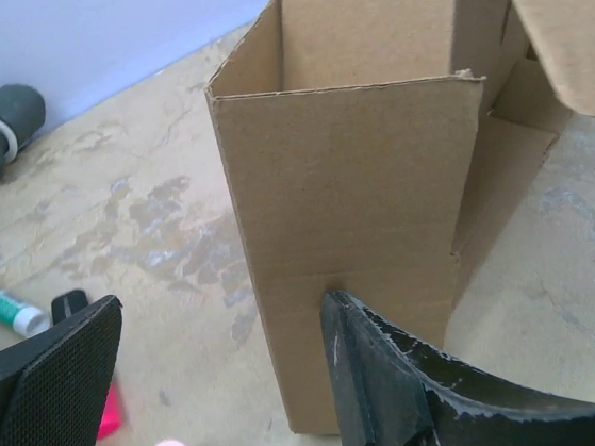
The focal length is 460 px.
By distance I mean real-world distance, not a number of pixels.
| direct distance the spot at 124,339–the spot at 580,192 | 13 inches |
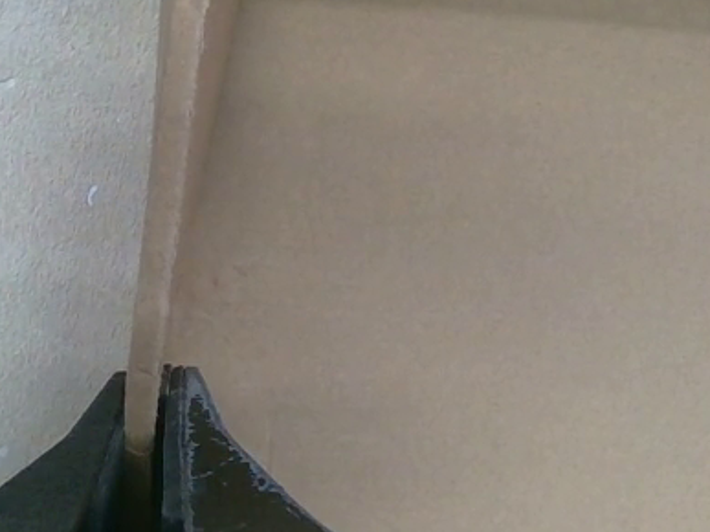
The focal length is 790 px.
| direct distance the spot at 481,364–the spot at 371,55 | 3 inches |
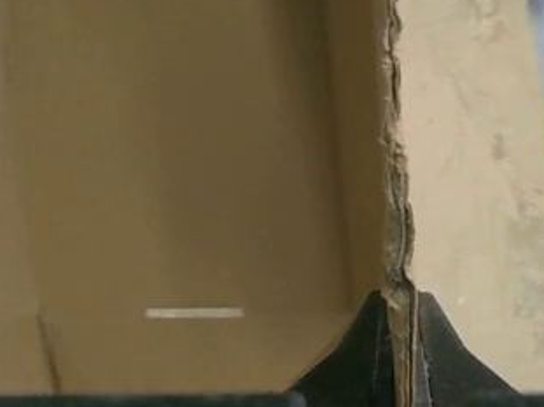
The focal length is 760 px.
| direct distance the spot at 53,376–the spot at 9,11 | 8 inches |
